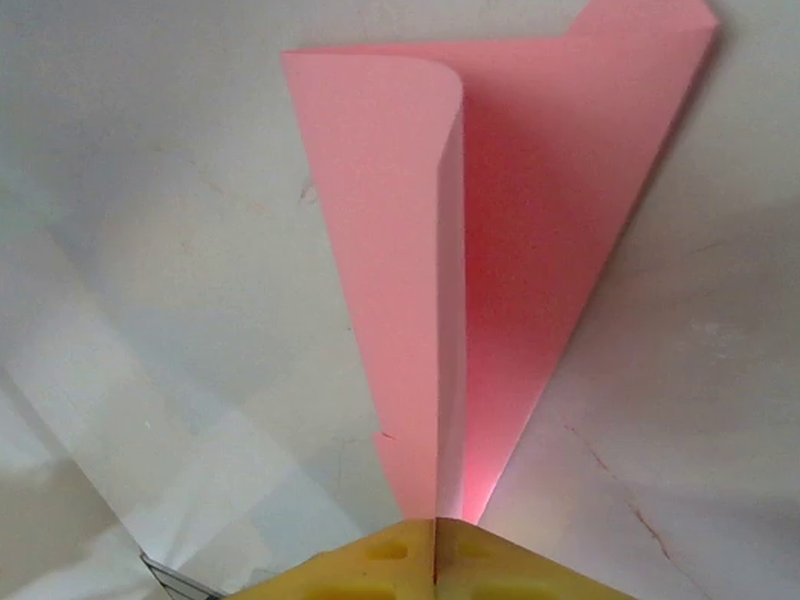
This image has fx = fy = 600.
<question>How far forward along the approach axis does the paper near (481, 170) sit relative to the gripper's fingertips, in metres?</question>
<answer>Approx. 0.037 m.</answer>
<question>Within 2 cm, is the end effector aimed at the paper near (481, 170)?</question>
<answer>No</answer>
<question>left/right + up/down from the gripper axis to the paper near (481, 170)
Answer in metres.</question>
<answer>0.008 m to the right, 0.051 m up.</answer>
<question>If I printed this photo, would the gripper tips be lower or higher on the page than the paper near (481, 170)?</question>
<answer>Lower.</answer>
